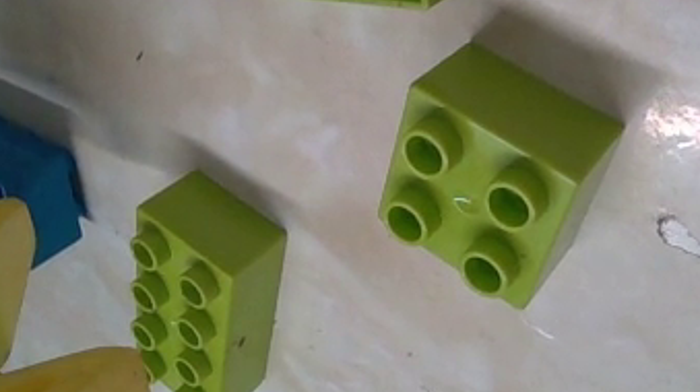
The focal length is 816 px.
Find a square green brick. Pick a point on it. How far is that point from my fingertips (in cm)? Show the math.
Where the fingertips would meet: at (462, 387), depth ≈ 9.3 cm
Square green brick: at (498, 172), depth ≈ 12.8 cm
Forward = object depth - fingertip depth = 12.8 - 9.3 = 3.5 cm
Right of the fingertips ≈ 0.6 cm
Down from the fingertips ≈ -2.1 cm
Total distance = √(forward² + right² + down²) = √(3.5² + 0.6² + (-2.1)²) = 4.1 cm
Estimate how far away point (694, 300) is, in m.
0.143
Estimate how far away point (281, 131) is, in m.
0.184
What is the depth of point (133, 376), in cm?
8.9
